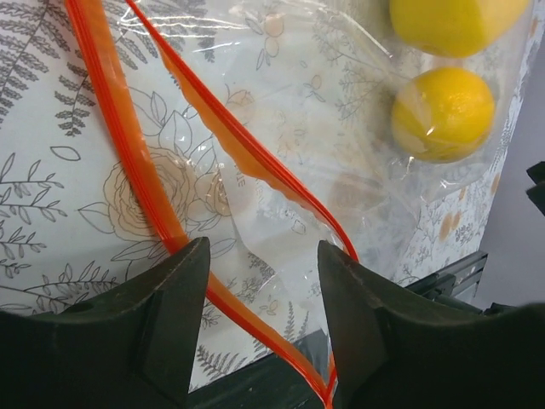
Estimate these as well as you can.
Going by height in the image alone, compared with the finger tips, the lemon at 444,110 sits higher.
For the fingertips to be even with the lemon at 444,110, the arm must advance 104mm.
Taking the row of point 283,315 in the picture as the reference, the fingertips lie above it.
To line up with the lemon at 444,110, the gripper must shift right.
